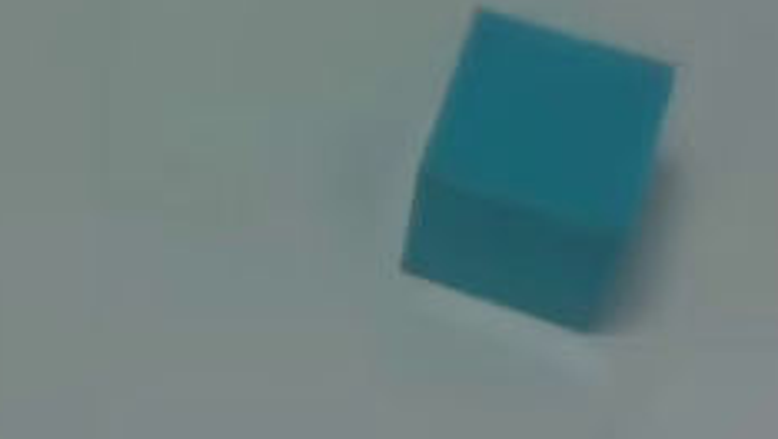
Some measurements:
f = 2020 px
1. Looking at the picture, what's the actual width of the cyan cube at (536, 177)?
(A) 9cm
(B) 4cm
B
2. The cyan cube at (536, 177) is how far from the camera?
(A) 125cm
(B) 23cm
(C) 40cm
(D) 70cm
C
